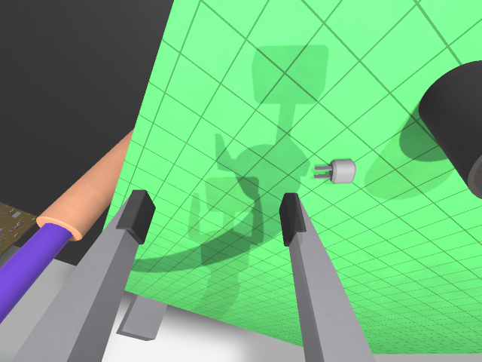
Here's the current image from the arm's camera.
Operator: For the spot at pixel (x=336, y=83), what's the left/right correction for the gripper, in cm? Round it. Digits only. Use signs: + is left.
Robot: -10
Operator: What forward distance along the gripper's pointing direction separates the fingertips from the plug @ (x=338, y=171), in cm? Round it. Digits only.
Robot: 9
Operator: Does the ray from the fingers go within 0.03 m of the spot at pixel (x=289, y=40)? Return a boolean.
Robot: False
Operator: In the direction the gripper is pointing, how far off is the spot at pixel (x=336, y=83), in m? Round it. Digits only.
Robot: 0.12
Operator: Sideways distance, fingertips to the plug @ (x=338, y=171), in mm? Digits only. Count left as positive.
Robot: -121
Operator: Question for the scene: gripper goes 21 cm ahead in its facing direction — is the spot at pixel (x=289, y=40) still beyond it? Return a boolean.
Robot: False
